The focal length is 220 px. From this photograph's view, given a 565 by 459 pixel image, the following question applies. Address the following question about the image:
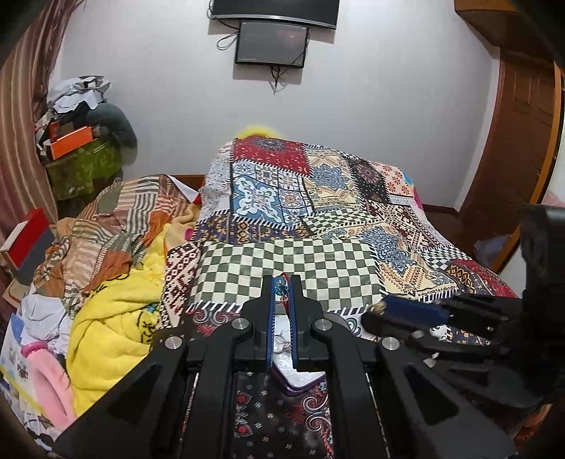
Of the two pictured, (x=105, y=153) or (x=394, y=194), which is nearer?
(x=394, y=194)

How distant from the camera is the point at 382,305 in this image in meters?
0.156

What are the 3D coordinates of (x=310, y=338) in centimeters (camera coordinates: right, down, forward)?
(1.0, 4.2, 7.4)

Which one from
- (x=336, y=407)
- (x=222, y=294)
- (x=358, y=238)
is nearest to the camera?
(x=336, y=407)

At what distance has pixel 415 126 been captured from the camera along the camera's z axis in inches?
51.58

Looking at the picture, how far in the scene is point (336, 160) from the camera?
699 mm

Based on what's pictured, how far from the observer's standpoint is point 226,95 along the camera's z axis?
1111mm

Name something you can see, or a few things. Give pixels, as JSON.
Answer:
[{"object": "blue bead", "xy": [280, 284]}]

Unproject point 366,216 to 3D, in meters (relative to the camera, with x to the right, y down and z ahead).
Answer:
(0.197, -0.027, 0.488)

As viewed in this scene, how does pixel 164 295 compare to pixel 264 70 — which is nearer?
pixel 164 295

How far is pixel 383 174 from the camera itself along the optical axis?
0.734 m

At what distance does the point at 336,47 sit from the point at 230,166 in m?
1.129

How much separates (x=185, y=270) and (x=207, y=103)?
1203 millimetres

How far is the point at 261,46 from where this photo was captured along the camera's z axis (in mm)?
888

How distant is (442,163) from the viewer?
4.982 ft

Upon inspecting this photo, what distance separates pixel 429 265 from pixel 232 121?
128.8cm

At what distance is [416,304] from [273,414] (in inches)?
6.39

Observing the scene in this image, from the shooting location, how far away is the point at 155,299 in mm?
294
